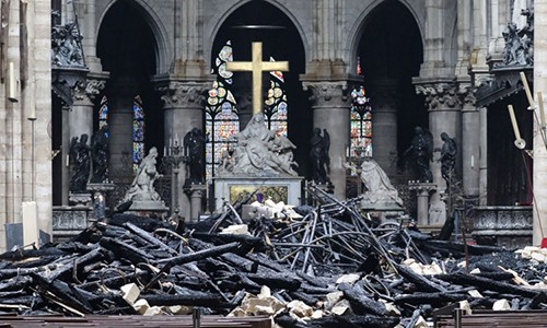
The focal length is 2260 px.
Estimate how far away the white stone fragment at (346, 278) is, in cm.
2771.9
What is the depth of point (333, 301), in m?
25.734
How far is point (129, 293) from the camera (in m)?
24.953
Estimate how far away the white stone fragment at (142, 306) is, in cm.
2467.2
